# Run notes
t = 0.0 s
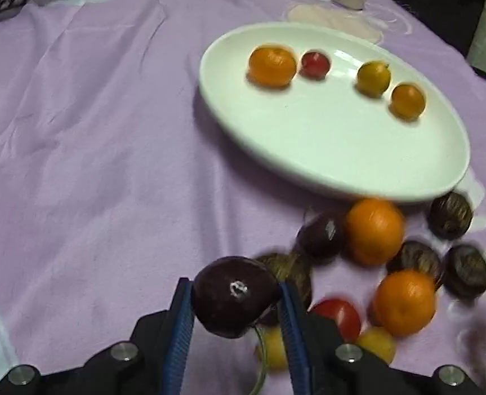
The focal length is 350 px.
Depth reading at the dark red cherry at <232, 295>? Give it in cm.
roughly 10.6 cm

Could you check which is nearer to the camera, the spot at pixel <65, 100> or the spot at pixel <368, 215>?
the spot at pixel <368, 215>

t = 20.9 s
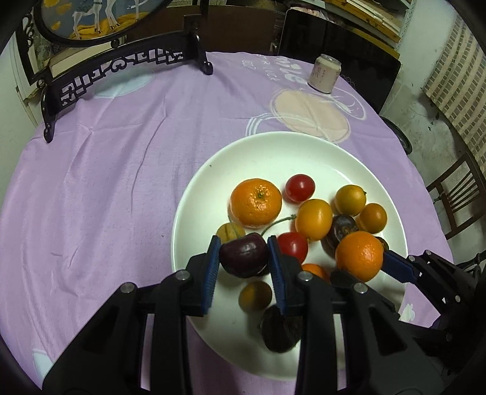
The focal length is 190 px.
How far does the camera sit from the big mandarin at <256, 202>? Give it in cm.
roughly 15.0 cm

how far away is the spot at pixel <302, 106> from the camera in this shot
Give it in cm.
roughly 31.2 cm

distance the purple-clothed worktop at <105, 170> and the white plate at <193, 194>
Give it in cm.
roughly 13.4 cm

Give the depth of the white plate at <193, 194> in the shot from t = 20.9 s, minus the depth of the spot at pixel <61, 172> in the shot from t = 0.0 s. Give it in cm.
-6.8 cm

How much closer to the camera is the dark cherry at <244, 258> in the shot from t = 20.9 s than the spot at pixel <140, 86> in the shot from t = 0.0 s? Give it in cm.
19.2 cm

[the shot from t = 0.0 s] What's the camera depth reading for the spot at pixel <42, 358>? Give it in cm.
roughly 14.4 cm

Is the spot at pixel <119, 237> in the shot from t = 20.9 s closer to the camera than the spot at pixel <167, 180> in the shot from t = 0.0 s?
yes

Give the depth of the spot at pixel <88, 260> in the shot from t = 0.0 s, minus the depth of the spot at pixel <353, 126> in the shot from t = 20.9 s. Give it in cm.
-12.3 cm

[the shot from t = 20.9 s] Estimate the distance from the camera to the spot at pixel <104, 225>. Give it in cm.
roughly 14.9 cm

